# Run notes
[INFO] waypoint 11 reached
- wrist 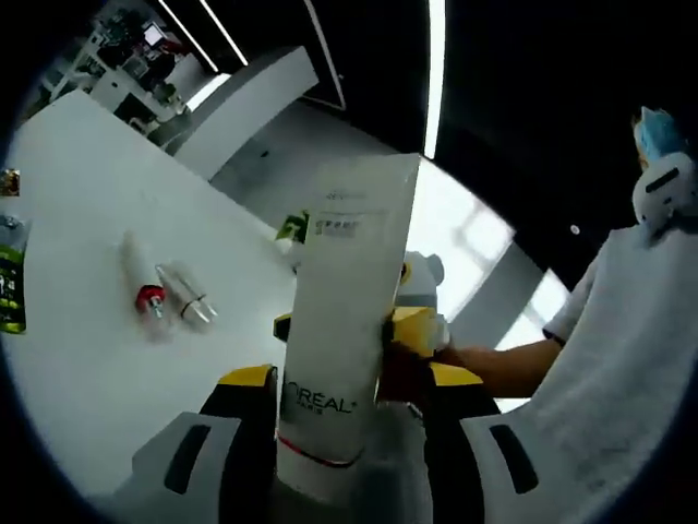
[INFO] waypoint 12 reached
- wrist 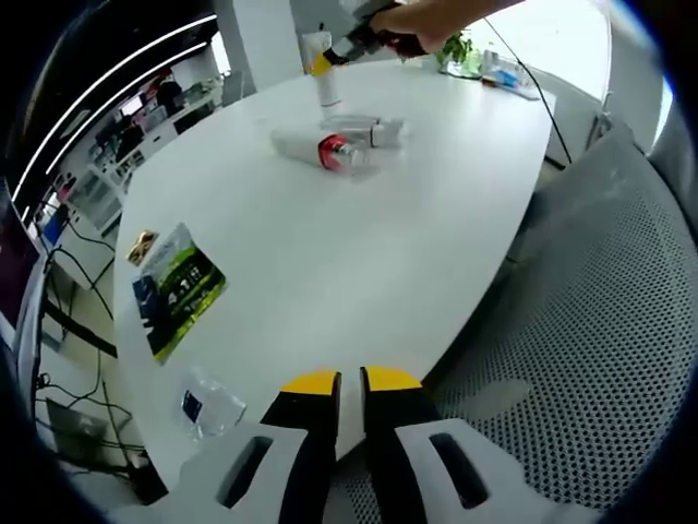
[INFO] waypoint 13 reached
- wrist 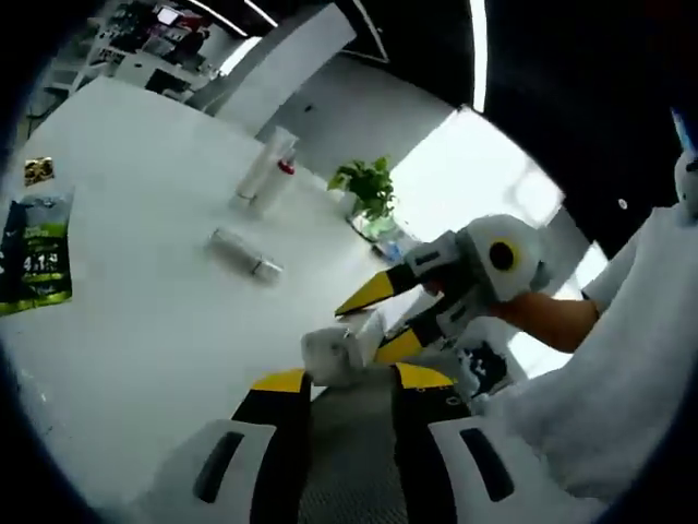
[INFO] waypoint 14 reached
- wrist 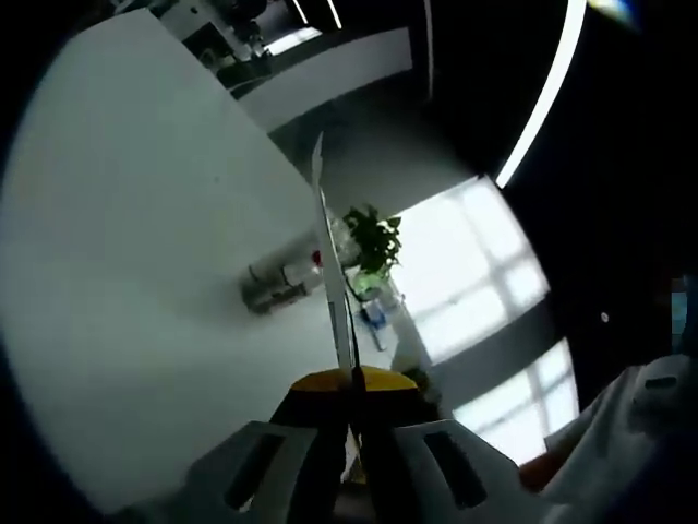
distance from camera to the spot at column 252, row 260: 39.5 cm
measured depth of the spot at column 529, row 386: 192.2 cm
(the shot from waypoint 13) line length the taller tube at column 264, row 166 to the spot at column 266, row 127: 353.3 cm
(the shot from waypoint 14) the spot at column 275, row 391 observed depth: 27.6 cm
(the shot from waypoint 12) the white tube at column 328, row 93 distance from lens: 33.9 cm
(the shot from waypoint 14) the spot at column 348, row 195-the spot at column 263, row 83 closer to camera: the spot at column 263, row 83
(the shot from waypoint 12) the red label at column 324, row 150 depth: 25.2 cm
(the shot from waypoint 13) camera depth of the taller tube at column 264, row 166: 38.3 cm
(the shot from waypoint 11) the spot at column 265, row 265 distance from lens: 84.1 cm
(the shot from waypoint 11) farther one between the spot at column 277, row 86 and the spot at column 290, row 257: the spot at column 277, row 86
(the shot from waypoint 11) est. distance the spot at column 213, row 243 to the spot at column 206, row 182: 75.7 cm
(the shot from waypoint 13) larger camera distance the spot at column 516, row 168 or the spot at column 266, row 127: the spot at column 266, row 127
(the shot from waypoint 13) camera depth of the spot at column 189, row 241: 25.8 cm
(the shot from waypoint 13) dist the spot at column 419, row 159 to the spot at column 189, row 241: 269.1 cm
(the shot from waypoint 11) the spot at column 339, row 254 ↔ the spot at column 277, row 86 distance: 324.1 cm
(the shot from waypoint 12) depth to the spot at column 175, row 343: 15.8 cm
